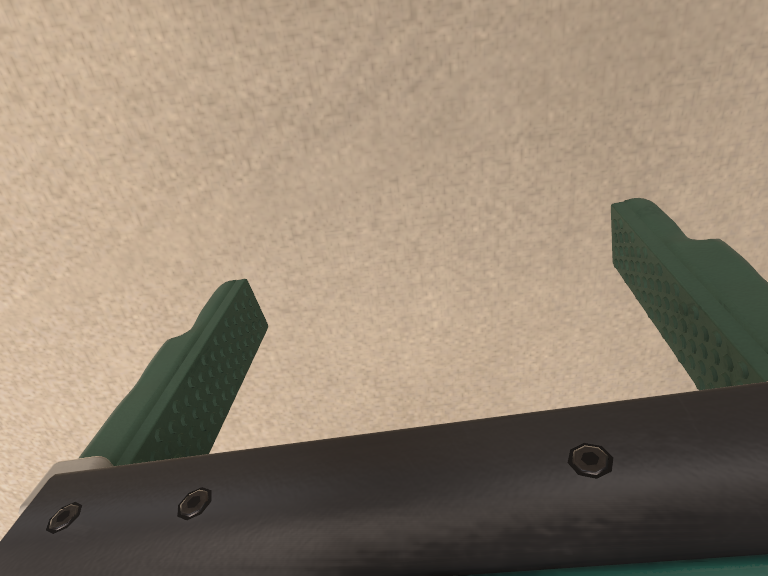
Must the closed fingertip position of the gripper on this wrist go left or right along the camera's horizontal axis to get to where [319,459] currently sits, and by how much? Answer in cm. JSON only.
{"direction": "left", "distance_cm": 2.1}

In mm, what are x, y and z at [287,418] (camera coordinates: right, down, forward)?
(-73, 99, 369)

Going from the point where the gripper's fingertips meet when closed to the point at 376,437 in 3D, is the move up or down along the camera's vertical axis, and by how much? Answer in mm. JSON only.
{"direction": "down", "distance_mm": 26}

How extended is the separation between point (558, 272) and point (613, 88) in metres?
0.110

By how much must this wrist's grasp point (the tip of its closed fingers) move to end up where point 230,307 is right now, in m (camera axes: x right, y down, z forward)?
(-0.057, 0.011, -0.008)

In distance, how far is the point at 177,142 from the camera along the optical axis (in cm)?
27.1

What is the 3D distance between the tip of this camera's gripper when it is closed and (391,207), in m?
0.144

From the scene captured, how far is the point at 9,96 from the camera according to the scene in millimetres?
258

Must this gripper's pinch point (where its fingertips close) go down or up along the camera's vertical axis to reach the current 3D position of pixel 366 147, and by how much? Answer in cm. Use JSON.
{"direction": "up", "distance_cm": 7.3}

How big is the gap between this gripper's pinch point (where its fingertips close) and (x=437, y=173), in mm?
143

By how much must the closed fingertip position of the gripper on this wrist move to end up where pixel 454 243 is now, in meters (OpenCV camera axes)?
(0.032, -0.022, 0.149)

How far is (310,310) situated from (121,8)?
191mm

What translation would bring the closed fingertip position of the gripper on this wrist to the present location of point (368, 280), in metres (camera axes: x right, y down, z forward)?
(-0.022, 0.001, 0.161)

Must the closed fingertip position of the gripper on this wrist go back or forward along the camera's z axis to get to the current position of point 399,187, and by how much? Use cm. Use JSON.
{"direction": "forward", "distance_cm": 13.2}

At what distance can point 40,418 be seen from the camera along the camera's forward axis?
36.7 centimetres

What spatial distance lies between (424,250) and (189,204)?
0.143m

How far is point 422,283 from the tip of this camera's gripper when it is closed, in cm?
16.3

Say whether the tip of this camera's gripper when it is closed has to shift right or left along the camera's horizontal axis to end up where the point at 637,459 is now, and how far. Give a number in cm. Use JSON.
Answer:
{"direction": "right", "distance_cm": 1.6}

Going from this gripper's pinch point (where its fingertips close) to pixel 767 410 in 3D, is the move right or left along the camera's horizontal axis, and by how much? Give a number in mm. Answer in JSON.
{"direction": "right", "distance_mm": 31}

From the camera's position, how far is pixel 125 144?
0.271m
